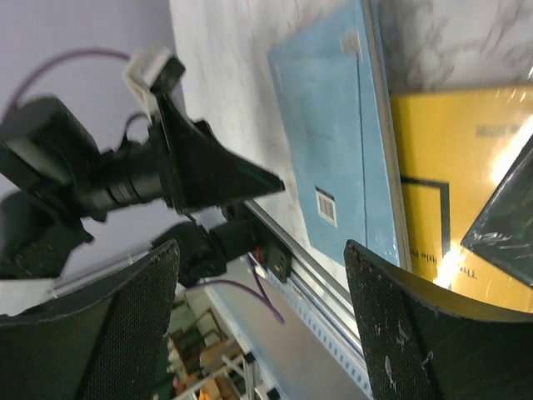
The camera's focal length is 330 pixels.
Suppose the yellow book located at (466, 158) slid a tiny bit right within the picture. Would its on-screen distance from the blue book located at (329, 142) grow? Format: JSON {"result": "yes"}
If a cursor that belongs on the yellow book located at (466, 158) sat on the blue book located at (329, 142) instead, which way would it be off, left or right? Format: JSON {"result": "left"}
